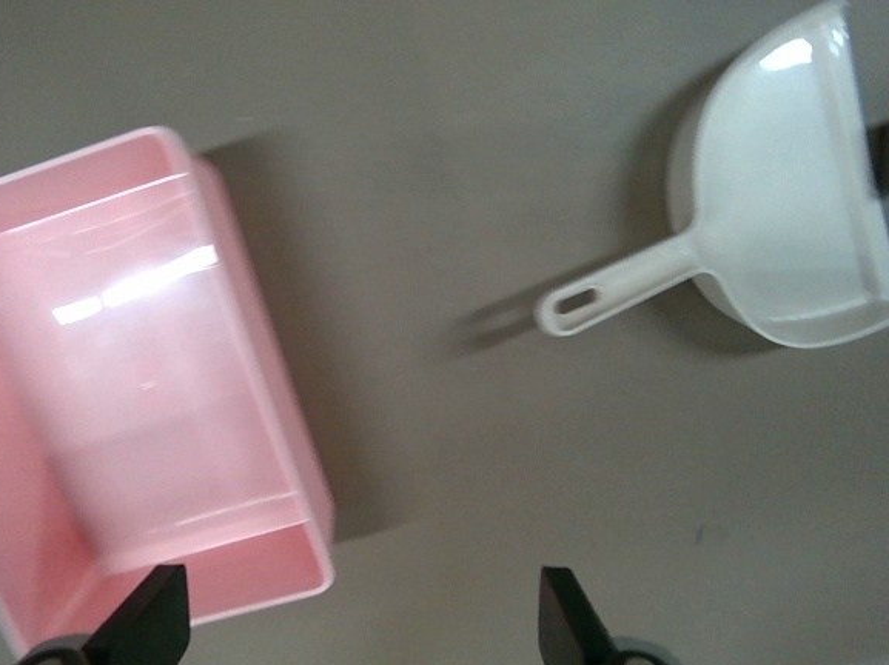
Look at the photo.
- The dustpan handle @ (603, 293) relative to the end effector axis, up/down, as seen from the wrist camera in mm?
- It's 97 mm up.
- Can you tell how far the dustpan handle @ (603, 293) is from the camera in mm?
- 405 mm.
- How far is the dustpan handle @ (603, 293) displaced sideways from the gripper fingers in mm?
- I'd say 147 mm right.
